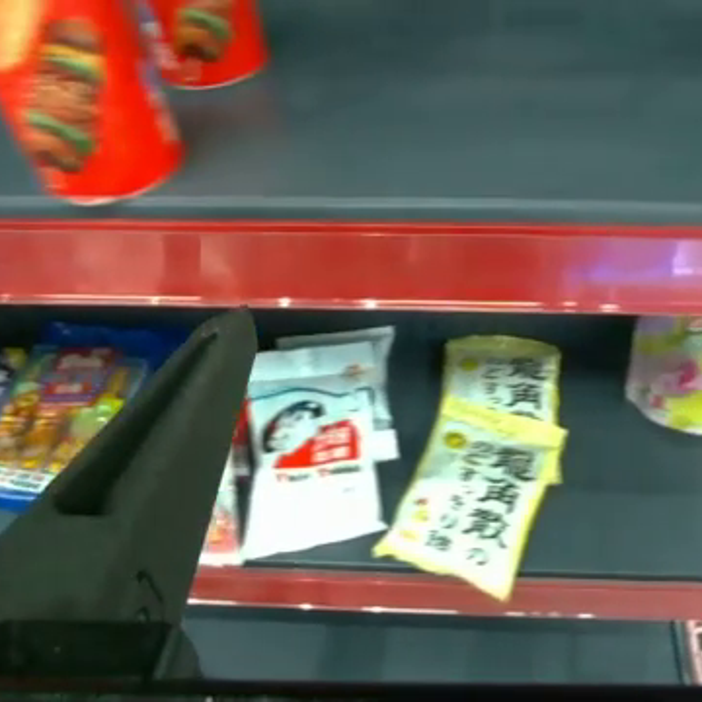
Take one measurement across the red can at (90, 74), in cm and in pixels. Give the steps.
Real span ≈ 6.5 cm
Edge pixels: (2, 113), (145, 50)
Span in pixels = √((145 - 2)² + (113 - 50)²) = 156 px
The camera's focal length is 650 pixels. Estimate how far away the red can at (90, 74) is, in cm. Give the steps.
Depth = focal length · real span / span in pixels = 650 · 6.5 / 156 = 27.1 cm
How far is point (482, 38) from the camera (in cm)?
42.7
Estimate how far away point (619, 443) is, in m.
0.69
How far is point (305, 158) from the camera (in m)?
0.32
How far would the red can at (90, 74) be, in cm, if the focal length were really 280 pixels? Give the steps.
Depth = focal length · real span / span in pixels = 280 · 6.5 / 156 = 11.7 cm
